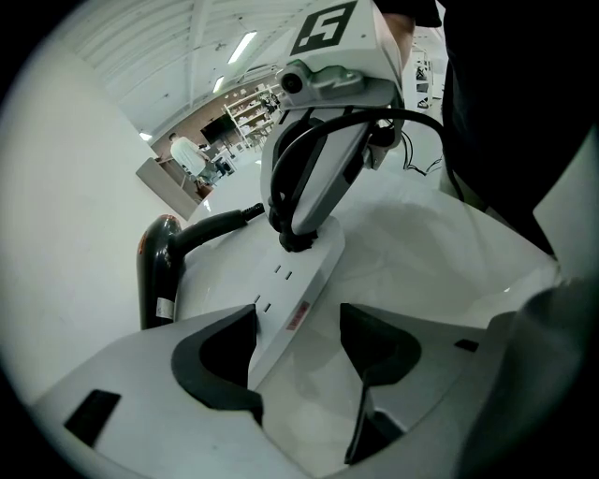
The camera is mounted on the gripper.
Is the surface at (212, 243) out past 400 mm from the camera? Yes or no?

no

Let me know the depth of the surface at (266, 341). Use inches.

3.3 in

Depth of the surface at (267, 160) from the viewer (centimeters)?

11.7 cm

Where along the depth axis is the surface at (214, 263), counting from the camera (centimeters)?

20.5 cm

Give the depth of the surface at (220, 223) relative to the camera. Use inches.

8.4 in

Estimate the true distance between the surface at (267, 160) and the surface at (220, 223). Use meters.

0.148 m

